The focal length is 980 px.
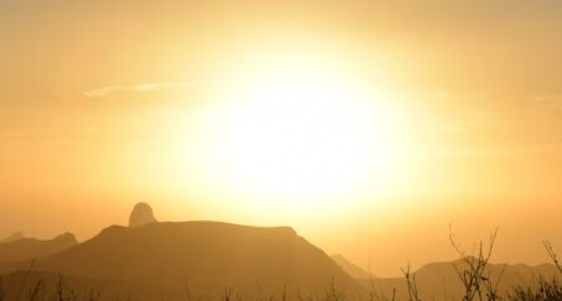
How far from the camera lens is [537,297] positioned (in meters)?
7.43

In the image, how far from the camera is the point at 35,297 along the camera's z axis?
772 cm

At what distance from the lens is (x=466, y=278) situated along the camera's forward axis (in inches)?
274

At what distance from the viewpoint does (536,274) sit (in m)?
7.87

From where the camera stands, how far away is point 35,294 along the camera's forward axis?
24.9ft
